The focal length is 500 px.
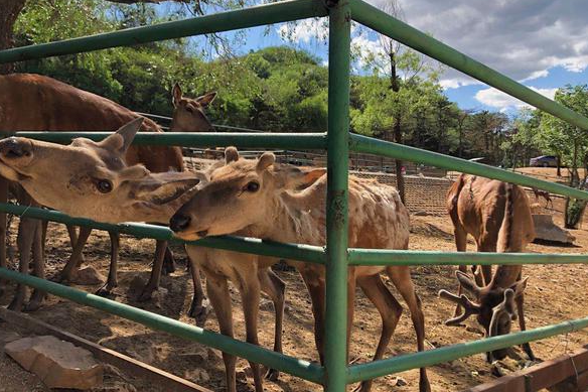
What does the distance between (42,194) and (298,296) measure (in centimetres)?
460

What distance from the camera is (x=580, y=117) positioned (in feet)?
10.0

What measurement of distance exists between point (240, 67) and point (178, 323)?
7.62m

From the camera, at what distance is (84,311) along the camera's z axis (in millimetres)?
4676

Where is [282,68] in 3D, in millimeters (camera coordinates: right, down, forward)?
(-1251, -13856, 54597)

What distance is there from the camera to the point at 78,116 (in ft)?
16.8

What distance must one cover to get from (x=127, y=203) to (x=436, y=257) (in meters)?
1.59

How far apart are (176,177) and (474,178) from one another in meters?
6.28

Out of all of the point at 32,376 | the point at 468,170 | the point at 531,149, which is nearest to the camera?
the point at 468,170

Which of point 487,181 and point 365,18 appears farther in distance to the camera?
point 487,181

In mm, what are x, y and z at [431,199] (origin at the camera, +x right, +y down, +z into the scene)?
(5764, 129, 21008)

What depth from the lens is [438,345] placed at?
18.2 ft

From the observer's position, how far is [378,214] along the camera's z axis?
4397mm

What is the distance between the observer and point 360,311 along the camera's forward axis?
643cm

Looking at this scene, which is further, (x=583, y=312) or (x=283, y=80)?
(x=283, y=80)

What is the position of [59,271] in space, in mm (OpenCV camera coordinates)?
(-2853, 921, 6112)

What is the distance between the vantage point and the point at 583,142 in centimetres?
2071

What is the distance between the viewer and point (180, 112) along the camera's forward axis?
25.2ft

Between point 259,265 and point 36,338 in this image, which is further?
point 259,265

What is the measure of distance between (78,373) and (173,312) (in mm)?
2789

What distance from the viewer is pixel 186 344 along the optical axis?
14.5 ft

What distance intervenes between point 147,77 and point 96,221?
2961 cm

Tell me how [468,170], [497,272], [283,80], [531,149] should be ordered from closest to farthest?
[468,170] → [497,272] → [283,80] → [531,149]
